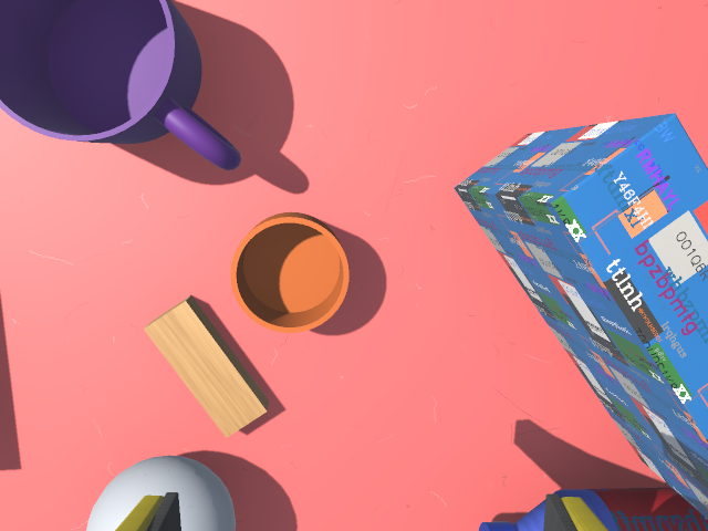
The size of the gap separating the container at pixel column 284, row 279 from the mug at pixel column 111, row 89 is 26 millimeters.
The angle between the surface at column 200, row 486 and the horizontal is 77 deg.
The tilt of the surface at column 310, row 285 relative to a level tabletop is 0 deg.
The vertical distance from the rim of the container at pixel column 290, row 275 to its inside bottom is 27 millimeters.
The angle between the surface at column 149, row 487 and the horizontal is 63 deg.
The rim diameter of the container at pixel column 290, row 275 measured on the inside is 48 millimeters.
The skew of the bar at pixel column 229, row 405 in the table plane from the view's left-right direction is 57 deg.
